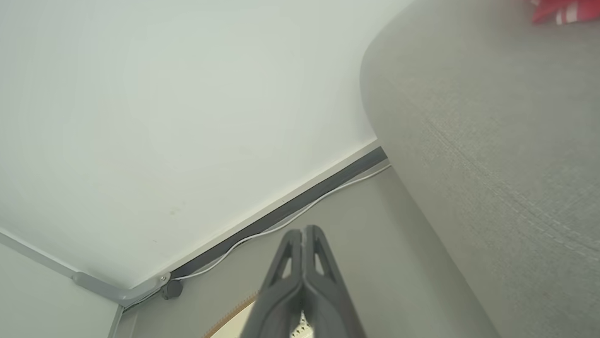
Operator: What depth would a depth sensor at the camera report for the spot at pixel (410, 37)? A rough figure will do.
Robot: roughly 0.43 m
Operator: the spot at pixel (373, 206) further from lens than the spot at pixel (145, 244)
(Y/N)
Robot: N
Operator: the depth at the spot at pixel (508, 144)? A rough figure will do.
Robot: roughly 0.23 m
